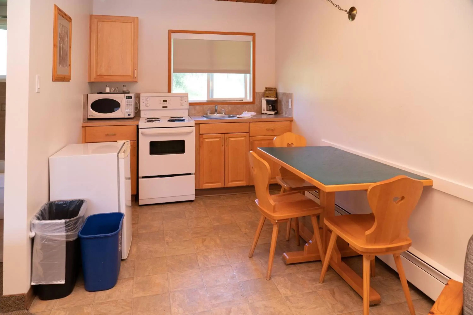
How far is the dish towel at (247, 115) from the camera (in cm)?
435.9
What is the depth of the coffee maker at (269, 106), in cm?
469.1
